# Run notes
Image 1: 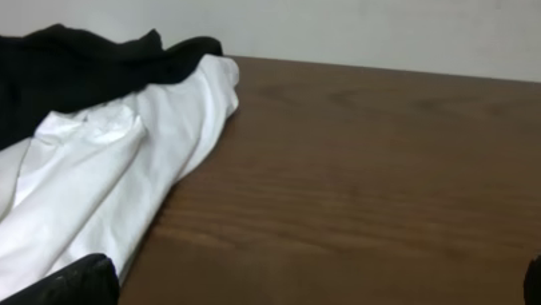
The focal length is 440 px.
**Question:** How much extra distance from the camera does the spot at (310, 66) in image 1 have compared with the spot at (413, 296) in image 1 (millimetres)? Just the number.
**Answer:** 310

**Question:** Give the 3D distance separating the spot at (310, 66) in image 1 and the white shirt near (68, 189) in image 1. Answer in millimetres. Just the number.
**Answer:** 380

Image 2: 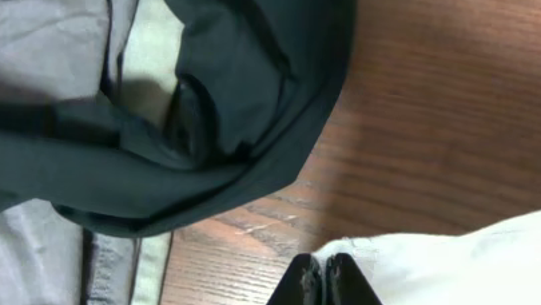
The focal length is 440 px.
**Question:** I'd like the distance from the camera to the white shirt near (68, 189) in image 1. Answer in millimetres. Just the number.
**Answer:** 311

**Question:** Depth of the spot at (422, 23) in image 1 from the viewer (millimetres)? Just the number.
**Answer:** 571

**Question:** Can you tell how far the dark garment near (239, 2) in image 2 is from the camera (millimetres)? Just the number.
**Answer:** 248

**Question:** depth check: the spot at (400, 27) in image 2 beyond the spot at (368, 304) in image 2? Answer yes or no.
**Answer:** yes

